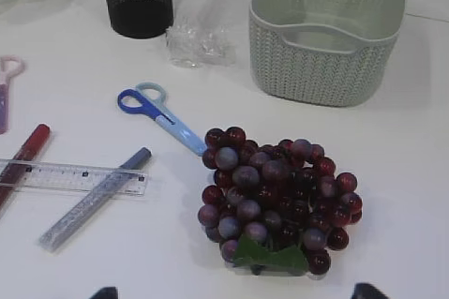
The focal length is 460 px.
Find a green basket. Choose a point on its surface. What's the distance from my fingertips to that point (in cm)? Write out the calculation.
Where the fingertips would meet: at (232, 298), depth ≈ 12.1 cm
Green basket: at (324, 41), depth ≈ 45.4 cm
Forward = object depth − fingertip depth = 45.4 − 12.1 = 33.3 cm
Right of the fingertips ≈ 8.7 cm
Down from the fingertips ≈ -18.3 cm
Total distance = √(forward² + right² + down²) = √(33.3² + 8.7² + (-18.3)²) = 39.0 cm
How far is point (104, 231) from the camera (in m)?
0.39
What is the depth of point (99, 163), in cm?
44.1
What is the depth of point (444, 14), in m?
0.63
